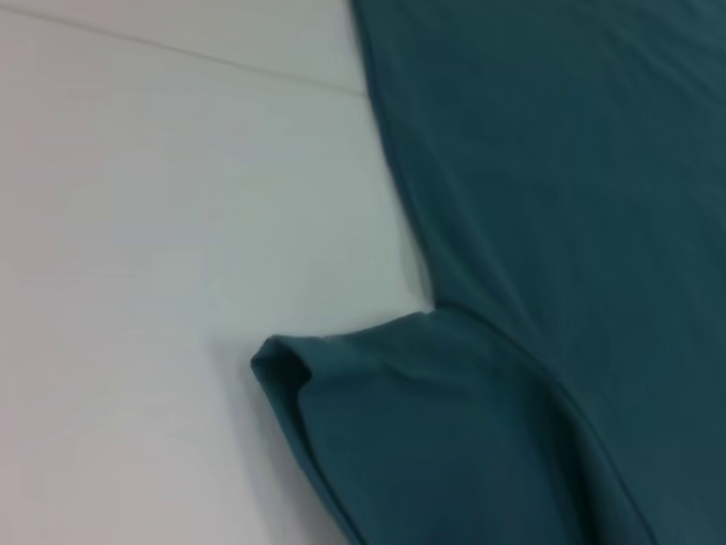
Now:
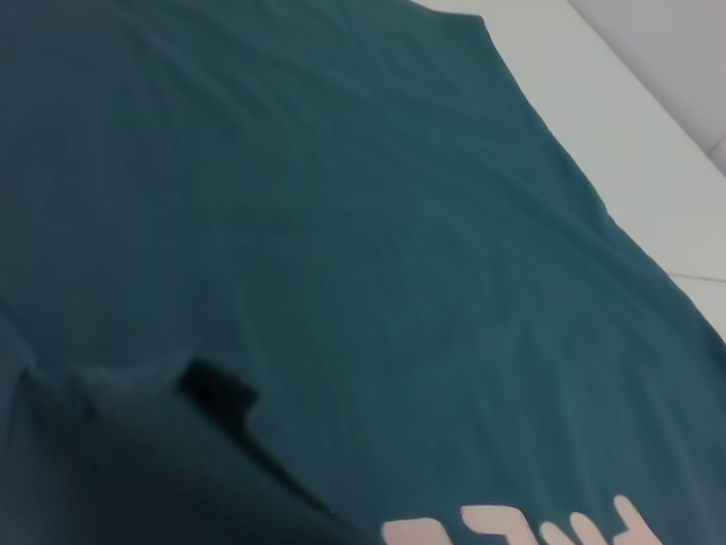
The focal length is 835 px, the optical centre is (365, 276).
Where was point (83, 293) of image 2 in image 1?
[630, 221]
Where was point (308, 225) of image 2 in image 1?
out of view
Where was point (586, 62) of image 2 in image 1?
out of view
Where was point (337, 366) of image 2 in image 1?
out of view
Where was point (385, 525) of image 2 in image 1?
out of view
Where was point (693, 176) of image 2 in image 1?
out of view
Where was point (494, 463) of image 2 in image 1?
out of view
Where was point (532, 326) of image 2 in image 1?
out of view
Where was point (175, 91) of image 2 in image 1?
[647, 75]
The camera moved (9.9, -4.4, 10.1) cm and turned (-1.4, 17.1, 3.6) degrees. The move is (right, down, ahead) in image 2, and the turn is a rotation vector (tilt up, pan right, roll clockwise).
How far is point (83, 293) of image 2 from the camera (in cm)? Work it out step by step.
Same point in image 1: (630, 221)
Lens distortion: small
Corrected for the turn = (630, 221) rotated by (1.4, -17.1, -3.6) degrees = (368, 195)
Parallax in x = 368 - 83 = 285 px
Pixels from centre = 368 - 365 = 3 px
Depth = (focal length * move right - pixels from centre * move ahead) / parallax = (835 * 9.9 - 3 * 10.1) / 285 = (8266.5 - 30.3) / 285 = 8236.2 / 285 = 28.9 cm
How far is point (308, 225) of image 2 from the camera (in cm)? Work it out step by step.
Same point in image 1: out of view, so can't triangulate
Depth: about 39.6 cm
